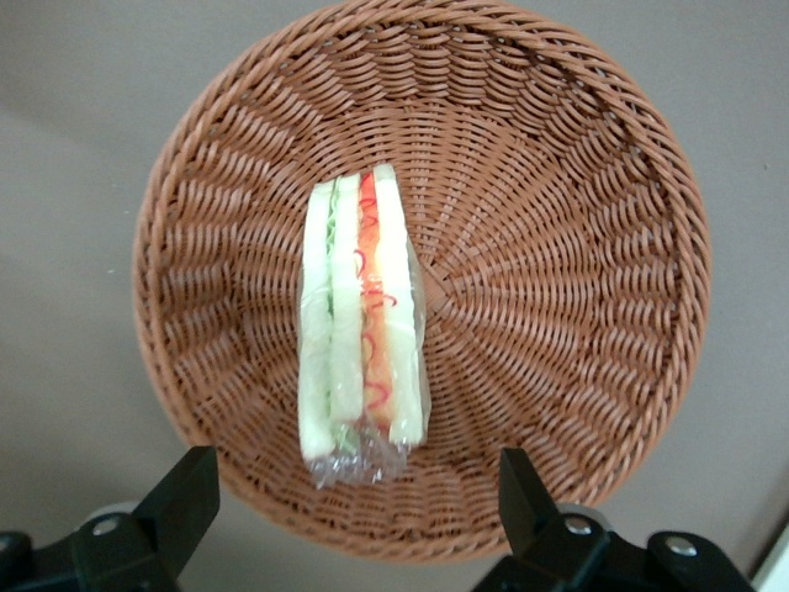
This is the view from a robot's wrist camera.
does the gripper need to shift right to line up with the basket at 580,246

yes

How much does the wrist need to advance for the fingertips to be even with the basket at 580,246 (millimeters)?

127 mm

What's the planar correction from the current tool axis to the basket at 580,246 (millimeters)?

right by 119 mm / up by 65 mm

